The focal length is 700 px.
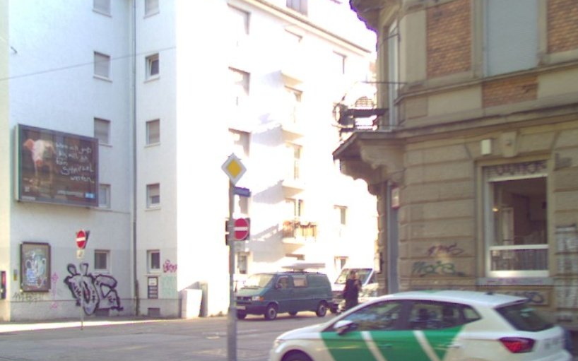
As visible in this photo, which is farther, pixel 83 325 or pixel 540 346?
pixel 83 325

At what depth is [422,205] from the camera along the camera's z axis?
15.5 m

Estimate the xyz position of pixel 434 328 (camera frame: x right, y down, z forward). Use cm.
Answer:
(179, 179, 872)

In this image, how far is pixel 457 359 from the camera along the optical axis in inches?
325

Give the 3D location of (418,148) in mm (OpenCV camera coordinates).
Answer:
(2789, -639, 15716)

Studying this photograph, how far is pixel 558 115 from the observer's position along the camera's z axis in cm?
1395

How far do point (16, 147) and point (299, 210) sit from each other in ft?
49.0

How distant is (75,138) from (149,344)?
13.2 meters

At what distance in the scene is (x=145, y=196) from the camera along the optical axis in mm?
30113

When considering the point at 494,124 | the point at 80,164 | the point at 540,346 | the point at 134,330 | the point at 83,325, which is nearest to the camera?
the point at 540,346

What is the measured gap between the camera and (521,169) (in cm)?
1465

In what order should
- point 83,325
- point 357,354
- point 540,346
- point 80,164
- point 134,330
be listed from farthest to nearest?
point 80,164, point 83,325, point 134,330, point 357,354, point 540,346

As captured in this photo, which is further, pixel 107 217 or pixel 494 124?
pixel 107 217

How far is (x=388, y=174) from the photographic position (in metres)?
16.1

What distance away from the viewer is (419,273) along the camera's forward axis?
1531 cm

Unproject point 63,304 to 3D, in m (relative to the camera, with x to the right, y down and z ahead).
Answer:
(-9.03, 4.77, 27.28)

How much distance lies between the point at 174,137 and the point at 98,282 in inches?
262

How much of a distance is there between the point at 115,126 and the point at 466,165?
1914cm

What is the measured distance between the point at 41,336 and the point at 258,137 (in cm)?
1588

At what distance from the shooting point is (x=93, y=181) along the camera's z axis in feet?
93.9

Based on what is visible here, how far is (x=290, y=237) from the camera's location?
33.8 meters

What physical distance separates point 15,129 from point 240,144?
1031 centimetres

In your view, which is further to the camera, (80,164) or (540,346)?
(80,164)
